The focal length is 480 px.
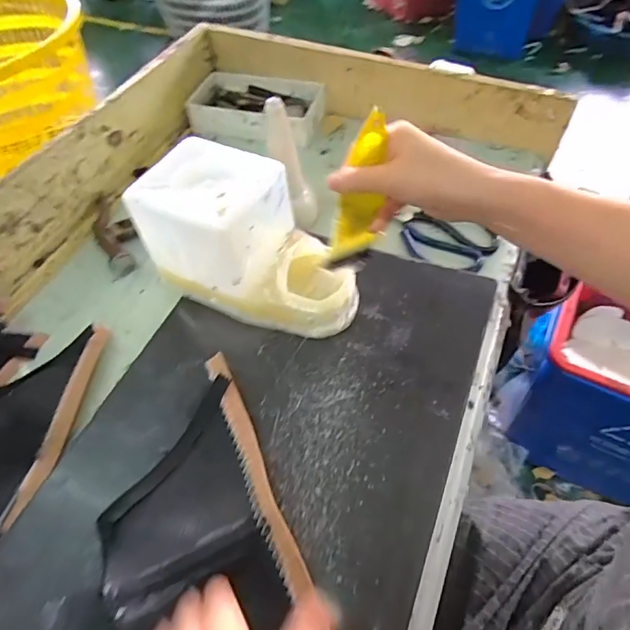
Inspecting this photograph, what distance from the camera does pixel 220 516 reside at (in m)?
0.342

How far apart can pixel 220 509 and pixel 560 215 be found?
323 millimetres

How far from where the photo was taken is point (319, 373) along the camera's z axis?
436 mm

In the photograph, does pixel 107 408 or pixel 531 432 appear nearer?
pixel 107 408

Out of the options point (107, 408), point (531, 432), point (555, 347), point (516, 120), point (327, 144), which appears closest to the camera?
point (107, 408)

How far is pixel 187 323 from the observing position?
475mm

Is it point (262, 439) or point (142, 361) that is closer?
point (262, 439)

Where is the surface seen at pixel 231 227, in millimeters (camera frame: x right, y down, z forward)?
(-68, -71, 387)

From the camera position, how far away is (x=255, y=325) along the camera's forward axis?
0.461m

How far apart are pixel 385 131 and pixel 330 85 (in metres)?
0.421

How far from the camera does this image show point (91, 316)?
534 millimetres

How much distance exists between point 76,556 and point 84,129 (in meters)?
0.470

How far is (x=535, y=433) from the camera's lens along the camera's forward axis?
3.678ft

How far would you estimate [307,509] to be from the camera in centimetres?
36.3

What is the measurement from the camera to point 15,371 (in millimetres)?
491

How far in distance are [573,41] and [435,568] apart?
2766mm

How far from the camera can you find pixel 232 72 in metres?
0.765

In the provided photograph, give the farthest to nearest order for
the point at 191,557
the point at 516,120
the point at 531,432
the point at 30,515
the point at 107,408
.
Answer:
the point at 531,432 > the point at 516,120 > the point at 107,408 > the point at 30,515 > the point at 191,557

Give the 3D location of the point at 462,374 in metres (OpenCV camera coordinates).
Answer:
(0.131, 0.053, 0.424)

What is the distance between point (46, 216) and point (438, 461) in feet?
1.704

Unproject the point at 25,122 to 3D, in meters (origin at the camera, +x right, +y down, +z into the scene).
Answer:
(-0.750, -0.500, 1.238)

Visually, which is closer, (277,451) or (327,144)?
(277,451)

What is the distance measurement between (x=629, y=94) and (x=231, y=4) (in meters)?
1.980
